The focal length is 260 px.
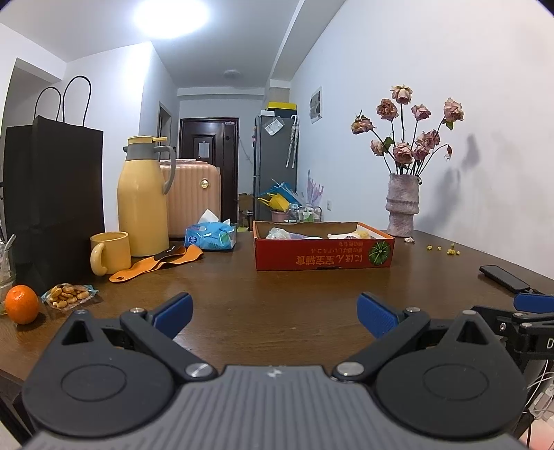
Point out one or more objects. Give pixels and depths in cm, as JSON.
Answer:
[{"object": "red cardboard box", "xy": [324, 255], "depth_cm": 54.8}]

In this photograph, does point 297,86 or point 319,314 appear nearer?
point 319,314

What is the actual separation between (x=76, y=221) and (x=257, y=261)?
40.0 centimetres

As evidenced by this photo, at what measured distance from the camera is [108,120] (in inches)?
92.99

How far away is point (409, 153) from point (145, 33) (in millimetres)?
3144

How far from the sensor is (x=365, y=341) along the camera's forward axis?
0.972ft

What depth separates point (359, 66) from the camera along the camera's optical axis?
1494 millimetres

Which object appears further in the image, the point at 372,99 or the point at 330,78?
the point at 330,78

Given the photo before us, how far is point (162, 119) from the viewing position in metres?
3.581

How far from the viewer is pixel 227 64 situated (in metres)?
3.280

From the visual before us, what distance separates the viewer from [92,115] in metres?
2.298

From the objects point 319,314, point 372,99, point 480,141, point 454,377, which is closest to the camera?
point 454,377

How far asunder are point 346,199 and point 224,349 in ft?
5.877

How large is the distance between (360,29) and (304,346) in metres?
2.011

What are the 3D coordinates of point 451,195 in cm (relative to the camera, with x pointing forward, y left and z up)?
(86.1, -70.3, 14.5)

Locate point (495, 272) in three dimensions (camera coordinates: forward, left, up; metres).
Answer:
(0.457, -0.537, -0.101)

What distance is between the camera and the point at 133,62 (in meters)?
2.279

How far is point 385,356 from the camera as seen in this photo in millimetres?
64
